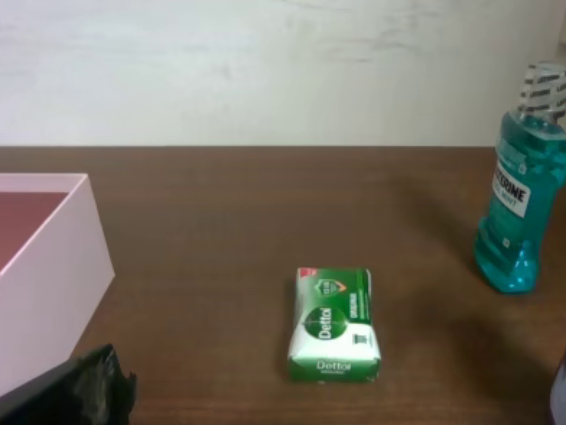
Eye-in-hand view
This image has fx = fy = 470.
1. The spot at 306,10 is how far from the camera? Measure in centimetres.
54.2 centimeters
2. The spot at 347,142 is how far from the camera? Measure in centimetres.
62.6 centimeters
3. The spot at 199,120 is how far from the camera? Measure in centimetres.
61.9 centimeters
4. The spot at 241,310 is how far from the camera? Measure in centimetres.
36.3 centimeters
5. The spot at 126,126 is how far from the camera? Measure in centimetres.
62.6 centimeters
